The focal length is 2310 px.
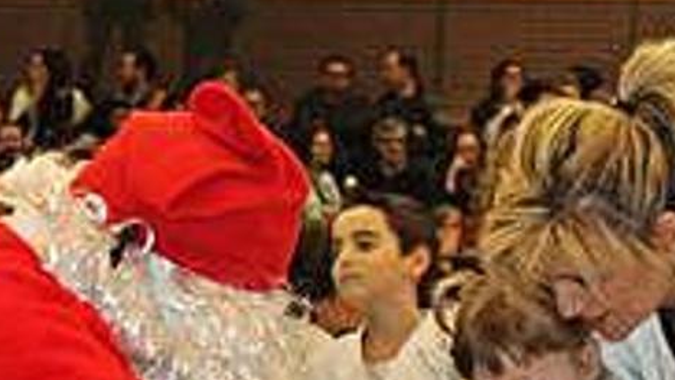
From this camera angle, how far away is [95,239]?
2425 millimetres

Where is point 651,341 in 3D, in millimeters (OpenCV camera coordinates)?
(425, 205, 3122)

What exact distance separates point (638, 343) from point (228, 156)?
880mm

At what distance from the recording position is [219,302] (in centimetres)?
250

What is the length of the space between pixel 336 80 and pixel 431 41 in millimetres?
603

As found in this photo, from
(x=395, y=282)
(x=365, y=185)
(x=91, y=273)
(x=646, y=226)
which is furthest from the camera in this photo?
(x=365, y=185)

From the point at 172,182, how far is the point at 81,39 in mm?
9996

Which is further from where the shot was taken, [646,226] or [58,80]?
[58,80]

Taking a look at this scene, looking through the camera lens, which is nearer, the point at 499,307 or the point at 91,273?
the point at 91,273

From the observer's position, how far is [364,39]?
12.3m

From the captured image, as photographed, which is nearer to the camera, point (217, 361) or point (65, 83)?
point (217, 361)

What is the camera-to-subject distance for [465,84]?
1208cm

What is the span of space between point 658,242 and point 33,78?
942 cm

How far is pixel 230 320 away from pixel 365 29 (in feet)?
32.4

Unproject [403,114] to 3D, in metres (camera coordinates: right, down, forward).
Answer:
(0.32, -0.36, 11.25)

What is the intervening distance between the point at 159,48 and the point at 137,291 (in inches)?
388

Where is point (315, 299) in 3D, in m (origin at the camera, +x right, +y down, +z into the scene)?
(-0.06, 0.27, 5.72)

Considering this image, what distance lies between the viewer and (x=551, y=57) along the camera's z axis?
11.8 m

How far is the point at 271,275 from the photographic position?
2.53 meters

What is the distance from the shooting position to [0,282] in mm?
2303

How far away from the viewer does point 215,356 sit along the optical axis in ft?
8.20

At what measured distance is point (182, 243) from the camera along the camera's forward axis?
96.9 inches

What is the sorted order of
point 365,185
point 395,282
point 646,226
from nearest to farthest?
point 646,226 < point 395,282 < point 365,185
